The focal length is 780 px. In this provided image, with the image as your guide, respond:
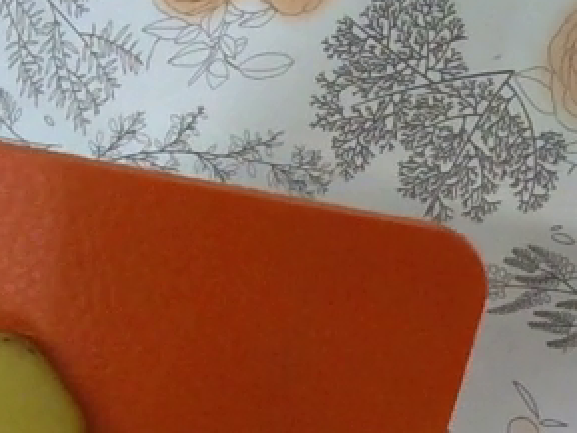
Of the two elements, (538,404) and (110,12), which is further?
(110,12)

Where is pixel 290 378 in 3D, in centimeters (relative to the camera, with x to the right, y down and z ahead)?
(0.0, 1.8, 8.7)

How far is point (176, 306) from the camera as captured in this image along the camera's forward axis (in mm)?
84

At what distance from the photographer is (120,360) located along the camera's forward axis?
0.085m

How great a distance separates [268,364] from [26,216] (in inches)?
1.18

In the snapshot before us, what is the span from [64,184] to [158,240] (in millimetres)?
11

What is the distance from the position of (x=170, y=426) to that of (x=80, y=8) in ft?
0.813

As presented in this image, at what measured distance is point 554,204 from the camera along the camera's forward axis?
8.32 inches

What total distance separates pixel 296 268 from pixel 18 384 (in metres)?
0.031

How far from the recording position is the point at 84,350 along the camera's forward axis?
0.278 ft

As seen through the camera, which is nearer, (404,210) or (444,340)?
(444,340)

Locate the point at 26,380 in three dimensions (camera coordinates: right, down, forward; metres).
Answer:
(-0.027, 0.017, 0.082)

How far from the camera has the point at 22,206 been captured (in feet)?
0.271

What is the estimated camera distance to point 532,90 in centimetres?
21.7

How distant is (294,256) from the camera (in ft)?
0.274

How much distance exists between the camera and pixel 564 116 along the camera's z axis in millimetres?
212

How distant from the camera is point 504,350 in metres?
0.214

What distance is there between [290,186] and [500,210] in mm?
69

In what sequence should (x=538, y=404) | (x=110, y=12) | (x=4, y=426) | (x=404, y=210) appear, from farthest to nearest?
(x=110, y=12) > (x=404, y=210) > (x=538, y=404) > (x=4, y=426)

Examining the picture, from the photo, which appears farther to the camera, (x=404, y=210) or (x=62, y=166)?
(x=404, y=210)

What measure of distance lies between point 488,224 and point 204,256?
0.152m

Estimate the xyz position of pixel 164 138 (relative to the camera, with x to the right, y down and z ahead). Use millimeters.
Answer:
(-43, -27, 280)

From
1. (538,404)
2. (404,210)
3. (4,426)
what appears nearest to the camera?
(4,426)
